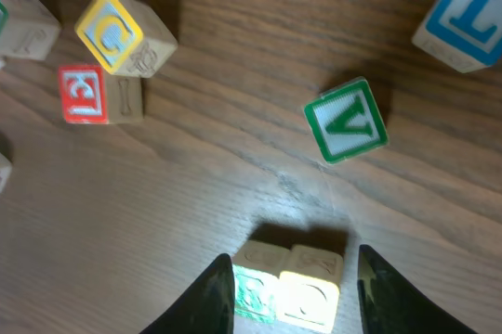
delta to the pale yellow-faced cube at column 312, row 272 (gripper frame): 0.5 inches right, 1.7 inches down, 1.8 inches forward
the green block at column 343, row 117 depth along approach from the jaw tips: 2.2 inches
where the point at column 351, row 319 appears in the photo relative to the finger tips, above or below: below
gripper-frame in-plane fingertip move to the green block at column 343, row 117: 1.0 inches right, 1.4 inches up
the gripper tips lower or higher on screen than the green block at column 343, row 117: lower
